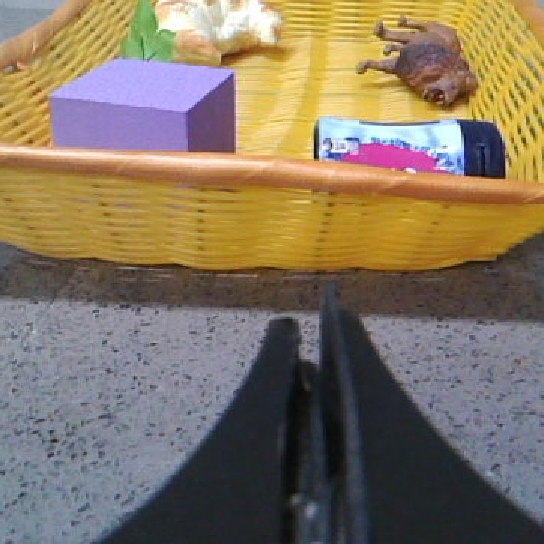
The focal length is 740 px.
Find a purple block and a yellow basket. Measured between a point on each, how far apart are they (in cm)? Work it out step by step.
Purple block: pixel (143, 105), depth ≈ 29.1 cm
Yellow basket: pixel (233, 203), depth ≈ 26.0 cm
Offset across the image ≈ 5.3 cm
Depth offset = 29.1 − 26.0 = 3.1 cm
Distance = √(offset across the image² + depth offset²) = √(5.3² + 3.1²) = 6.1 cm
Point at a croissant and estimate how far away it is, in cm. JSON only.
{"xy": [214, 20], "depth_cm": 52.4}
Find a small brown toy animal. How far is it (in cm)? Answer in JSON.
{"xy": [423, 57], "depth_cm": 47.3}
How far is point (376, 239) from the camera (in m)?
0.28
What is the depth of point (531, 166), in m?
0.33
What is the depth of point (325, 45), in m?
0.58
